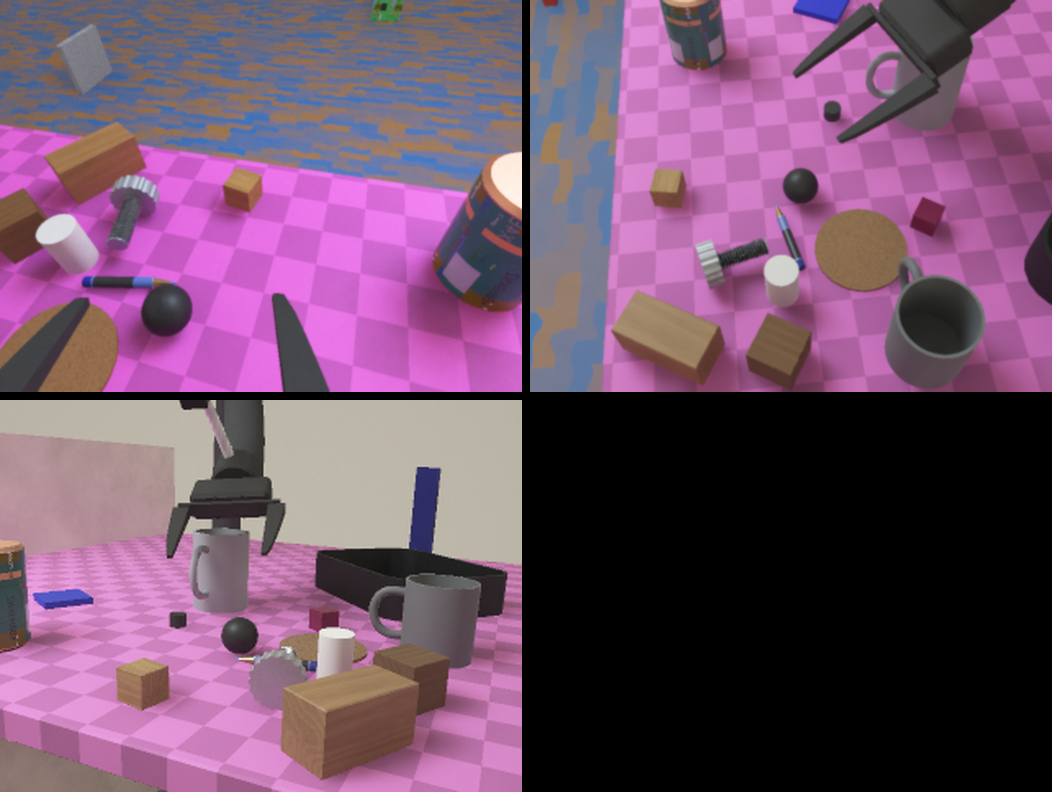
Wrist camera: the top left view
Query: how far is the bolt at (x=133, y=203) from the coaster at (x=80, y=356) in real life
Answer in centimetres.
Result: 14.0cm
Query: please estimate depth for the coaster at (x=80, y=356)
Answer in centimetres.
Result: 25.5cm
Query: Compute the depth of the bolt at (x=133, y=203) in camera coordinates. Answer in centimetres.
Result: 32.8cm
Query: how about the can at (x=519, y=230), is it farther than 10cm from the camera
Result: yes
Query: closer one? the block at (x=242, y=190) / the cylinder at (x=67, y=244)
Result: the cylinder
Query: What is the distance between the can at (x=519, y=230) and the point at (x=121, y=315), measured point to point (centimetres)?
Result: 30.0cm
